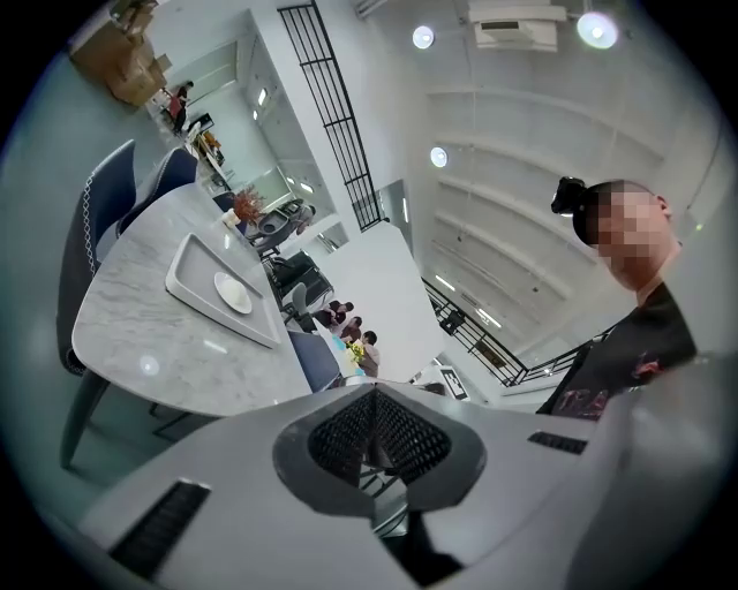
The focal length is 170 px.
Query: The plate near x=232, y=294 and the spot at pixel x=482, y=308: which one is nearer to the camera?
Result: The plate near x=232, y=294
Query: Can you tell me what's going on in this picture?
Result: A fisheye view from a gripper shows a bright, high-ceilinged room with a marble-look table holding a tray and a white dish, a person with a blurred face on the right, and other people in the background.
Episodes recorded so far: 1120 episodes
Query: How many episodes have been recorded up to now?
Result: 1120 episodes
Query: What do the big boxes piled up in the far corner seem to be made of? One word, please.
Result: Cardboard
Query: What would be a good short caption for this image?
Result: Gripper's fisheye view of a bright room
